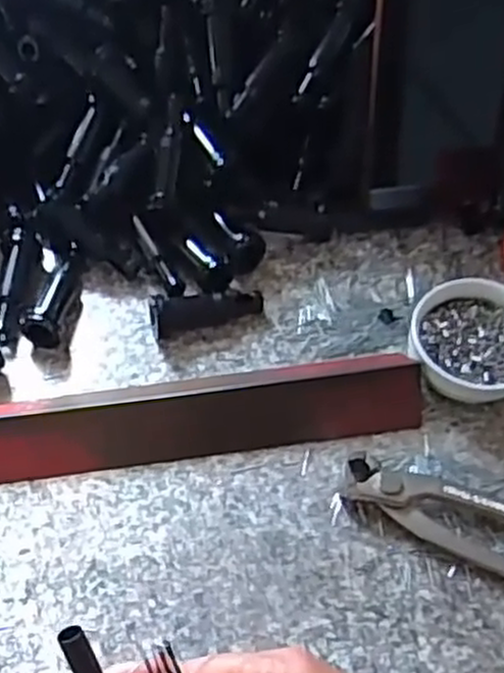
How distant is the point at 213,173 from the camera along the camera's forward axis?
48.4 centimetres

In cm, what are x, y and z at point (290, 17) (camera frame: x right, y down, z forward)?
(2.0, -18.3, 53.2)

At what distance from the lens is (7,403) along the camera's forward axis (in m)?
0.437

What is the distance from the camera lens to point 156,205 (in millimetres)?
486

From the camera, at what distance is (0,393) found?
17.25 inches

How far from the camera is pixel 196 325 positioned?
0.474 metres

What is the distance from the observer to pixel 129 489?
404 millimetres

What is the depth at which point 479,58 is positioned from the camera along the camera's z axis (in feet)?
1.656

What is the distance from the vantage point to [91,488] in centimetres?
40.3

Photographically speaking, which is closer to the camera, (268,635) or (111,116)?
(268,635)

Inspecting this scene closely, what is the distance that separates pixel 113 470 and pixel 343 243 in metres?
0.213

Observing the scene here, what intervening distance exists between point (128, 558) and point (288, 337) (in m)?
0.167

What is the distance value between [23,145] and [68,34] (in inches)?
2.79

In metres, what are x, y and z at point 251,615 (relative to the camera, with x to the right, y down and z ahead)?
(0.000, 0.139, 0.365)

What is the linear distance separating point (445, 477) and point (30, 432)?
0.226 meters

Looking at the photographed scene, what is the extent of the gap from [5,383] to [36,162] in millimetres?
154

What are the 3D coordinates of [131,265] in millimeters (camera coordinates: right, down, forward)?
(-75, -39, 488)

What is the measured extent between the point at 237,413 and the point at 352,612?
0.409 ft

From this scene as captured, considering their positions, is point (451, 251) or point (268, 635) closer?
point (268, 635)

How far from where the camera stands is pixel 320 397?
1.417 feet
